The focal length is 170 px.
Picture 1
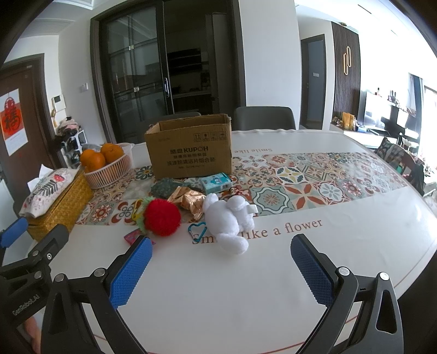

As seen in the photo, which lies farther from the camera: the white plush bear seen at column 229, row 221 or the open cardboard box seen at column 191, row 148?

the open cardboard box

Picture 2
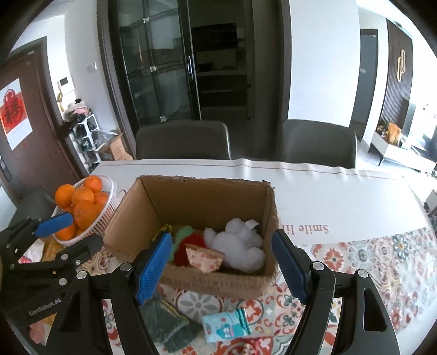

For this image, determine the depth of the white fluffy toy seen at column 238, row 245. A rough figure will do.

0.26 m

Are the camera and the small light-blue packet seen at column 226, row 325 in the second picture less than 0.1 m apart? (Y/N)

N

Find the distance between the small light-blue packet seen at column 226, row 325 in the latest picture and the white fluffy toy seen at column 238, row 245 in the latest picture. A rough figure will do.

0.14 m

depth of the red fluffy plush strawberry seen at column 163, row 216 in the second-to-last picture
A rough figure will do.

0.29 m

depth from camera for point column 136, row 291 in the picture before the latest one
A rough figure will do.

0.22 m

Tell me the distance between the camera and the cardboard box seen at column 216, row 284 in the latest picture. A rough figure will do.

0.18 m

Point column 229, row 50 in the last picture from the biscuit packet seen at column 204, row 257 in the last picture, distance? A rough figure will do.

3.25 m

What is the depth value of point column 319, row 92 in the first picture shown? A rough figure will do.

2.55 m

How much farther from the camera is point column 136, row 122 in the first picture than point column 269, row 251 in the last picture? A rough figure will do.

1.39 m

